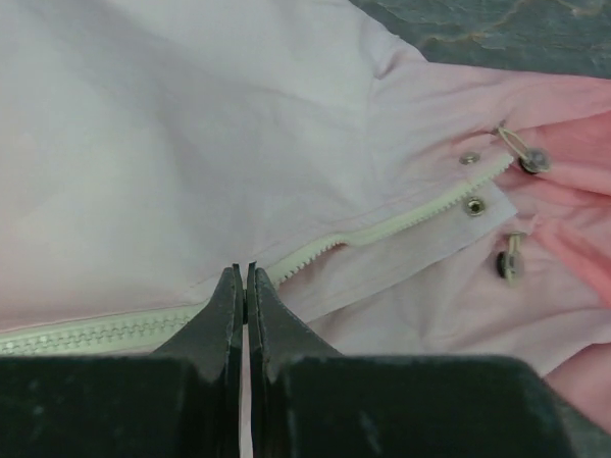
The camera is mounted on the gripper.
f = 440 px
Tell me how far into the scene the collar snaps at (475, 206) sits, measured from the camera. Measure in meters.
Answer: 0.262 m.
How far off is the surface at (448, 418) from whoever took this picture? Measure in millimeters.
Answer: The depth is 33 mm.
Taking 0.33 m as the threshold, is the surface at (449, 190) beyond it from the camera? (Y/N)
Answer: N
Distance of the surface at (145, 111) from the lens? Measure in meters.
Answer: Roughly 0.217 m.
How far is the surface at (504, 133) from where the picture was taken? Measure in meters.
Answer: About 0.286 m from the camera.
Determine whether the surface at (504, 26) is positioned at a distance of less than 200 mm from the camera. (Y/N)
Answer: N
